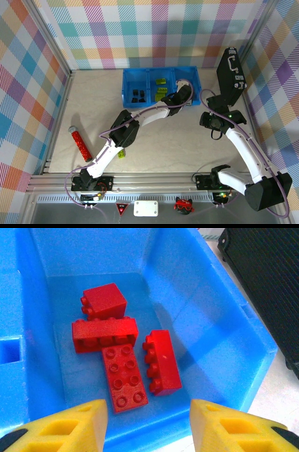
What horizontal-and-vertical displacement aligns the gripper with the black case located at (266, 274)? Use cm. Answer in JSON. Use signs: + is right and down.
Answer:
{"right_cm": 17.8, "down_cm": -4.2}
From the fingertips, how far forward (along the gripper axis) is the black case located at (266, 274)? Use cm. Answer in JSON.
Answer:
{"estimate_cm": 21.6}
